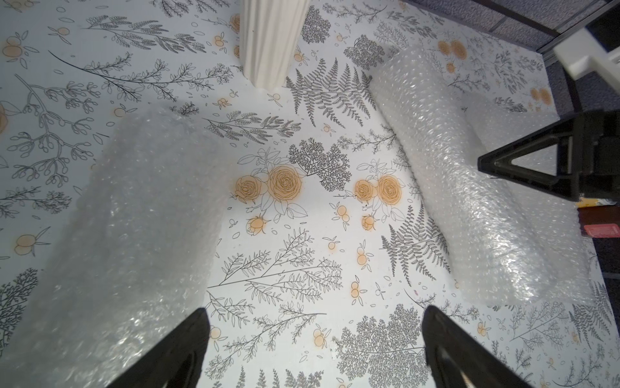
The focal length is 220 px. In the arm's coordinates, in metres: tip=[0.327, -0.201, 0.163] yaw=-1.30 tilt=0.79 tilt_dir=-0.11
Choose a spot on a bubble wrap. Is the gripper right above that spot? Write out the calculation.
Bubble wrap: at (126, 275)
Spot straight below the gripper: (264, 280)
Error right in the picture: about -0.094 m
Error up in the picture: about 0.013 m
Picture right, in the arm's axes = (cos(yaw), sin(yaw)) = (cos(-1.30), sin(-1.30)) = (0.267, -0.964)
Picture up, in the arm's axes = (-sin(yaw), cos(yaw)) = (0.964, 0.267)
Move = error right * picture right + error up * picture up = -0.094 * (0.267, -0.964) + 0.013 * (0.964, 0.267) = (-0.013, 0.094) m
Goal = tip + move = (0.327, -0.201) + (-0.013, 0.094) = (0.314, -0.107) m
Distance to move = sqrt((-0.013)^2 + 0.094^2) = 0.095 m
Lined up (within 0.02 m)? 0.095 >= 0.02, so no
